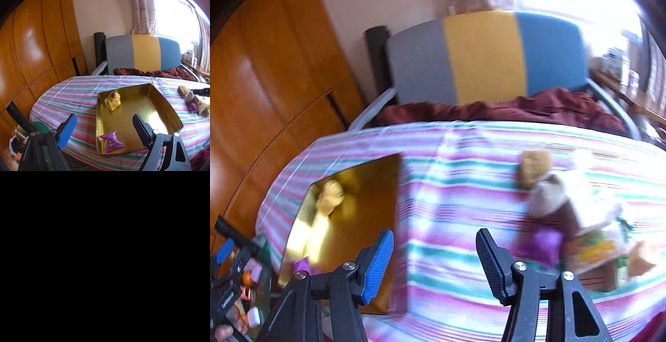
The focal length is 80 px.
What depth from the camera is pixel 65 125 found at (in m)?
0.080

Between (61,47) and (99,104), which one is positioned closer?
(99,104)

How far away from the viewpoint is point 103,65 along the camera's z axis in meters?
0.976

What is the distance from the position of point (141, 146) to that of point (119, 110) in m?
0.179

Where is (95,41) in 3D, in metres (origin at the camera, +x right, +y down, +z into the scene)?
(-0.132, -0.774, 1.065)

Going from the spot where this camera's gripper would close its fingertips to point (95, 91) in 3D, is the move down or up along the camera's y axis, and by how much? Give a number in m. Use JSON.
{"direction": "up", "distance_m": 0.035}

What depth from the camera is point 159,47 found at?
751 millimetres

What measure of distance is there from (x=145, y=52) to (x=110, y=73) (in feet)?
1.882

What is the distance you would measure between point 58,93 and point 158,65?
1.161 meters

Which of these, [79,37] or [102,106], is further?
[79,37]

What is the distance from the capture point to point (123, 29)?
95.5 centimetres

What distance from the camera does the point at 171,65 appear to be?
2.533 feet

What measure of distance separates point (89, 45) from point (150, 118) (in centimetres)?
142.9

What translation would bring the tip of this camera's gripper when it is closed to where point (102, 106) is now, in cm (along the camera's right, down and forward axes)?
(-0.9, 3.3, 23.8)

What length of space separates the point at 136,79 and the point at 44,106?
67.2cm

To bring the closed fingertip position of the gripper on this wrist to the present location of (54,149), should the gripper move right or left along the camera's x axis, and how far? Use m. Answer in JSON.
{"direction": "left", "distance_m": 0.042}

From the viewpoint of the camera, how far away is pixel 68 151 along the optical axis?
21.0 cm

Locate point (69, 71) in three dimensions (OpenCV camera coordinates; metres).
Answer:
(-0.503, -0.283, 1.040)

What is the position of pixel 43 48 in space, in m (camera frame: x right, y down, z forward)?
(-0.649, -0.457, 0.579)

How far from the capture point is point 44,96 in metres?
0.568

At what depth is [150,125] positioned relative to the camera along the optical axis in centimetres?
23.7

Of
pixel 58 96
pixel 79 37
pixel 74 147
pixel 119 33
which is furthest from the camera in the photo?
pixel 79 37

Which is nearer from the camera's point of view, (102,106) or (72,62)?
(102,106)

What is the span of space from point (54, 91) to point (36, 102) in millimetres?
206

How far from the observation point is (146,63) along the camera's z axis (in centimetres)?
90.3

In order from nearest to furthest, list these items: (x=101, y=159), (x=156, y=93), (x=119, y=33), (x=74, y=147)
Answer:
(x=101, y=159) < (x=74, y=147) < (x=156, y=93) < (x=119, y=33)

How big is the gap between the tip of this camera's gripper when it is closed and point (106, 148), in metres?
0.141
